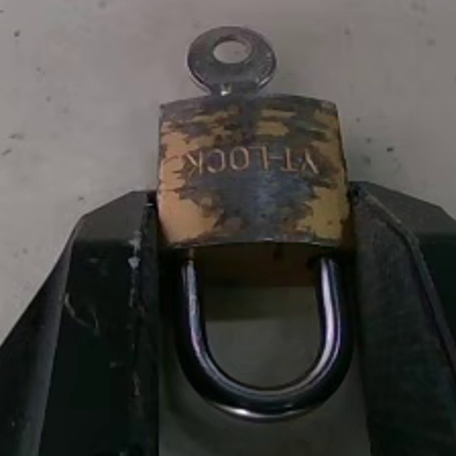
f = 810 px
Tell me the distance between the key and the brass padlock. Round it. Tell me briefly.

The segment joining the key and the brass padlock has a length of 0.02m.

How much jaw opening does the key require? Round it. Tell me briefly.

The true width of the key is 0.01m.

